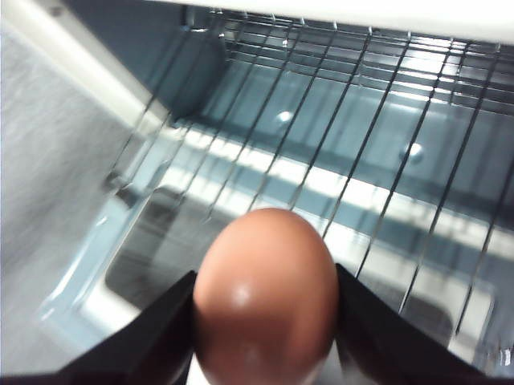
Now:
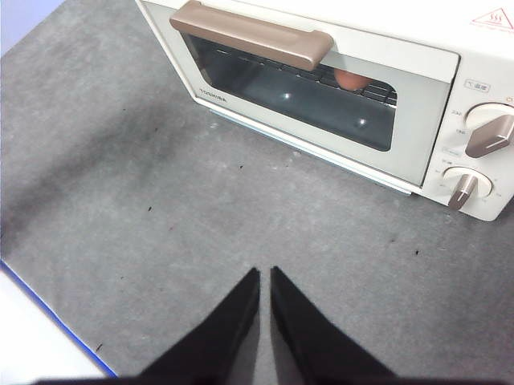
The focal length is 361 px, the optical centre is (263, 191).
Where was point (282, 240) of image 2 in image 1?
hidden
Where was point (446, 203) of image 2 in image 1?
out of view
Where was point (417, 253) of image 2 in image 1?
out of view
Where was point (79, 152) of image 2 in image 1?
[14, 234]
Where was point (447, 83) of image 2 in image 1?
out of view
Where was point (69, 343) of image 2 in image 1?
out of view
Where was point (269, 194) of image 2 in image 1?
hidden
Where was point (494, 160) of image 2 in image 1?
out of view
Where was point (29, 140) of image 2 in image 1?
out of view
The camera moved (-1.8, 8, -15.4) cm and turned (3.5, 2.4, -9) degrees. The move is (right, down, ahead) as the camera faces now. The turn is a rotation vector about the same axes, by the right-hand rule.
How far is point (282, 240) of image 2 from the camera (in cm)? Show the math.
Match in image 1: hidden, so can't triangulate
Estimated depth ≈ 38.7 cm
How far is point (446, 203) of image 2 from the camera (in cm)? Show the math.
Match in image 1: out of view, so can't triangulate
Estimated depth ≈ 33.2 cm
